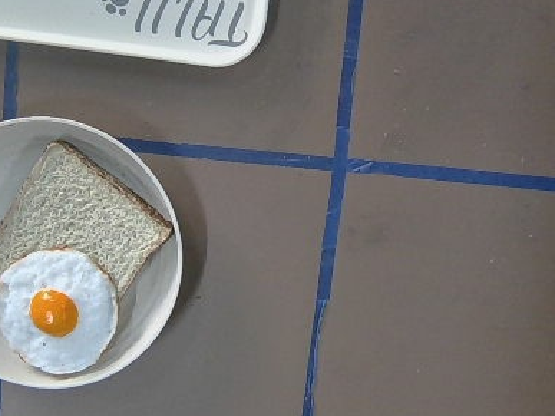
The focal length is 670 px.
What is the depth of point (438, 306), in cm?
49.3
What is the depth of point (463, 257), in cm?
48.7
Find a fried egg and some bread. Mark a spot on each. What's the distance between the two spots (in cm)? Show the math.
Fried egg: at (53, 303), depth: about 47.6 cm
Bread: at (69, 202), depth: about 47.9 cm
Gap across the image: about 7.2 cm
Depth gap = 47.9 - 47.6 = 0.3 cm
Total distance = sqrt(gap across the image^2 + depth gap^2) = sqrt(7.2^2 + 0.3^2) = 7.2 cm
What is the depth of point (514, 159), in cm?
47.5
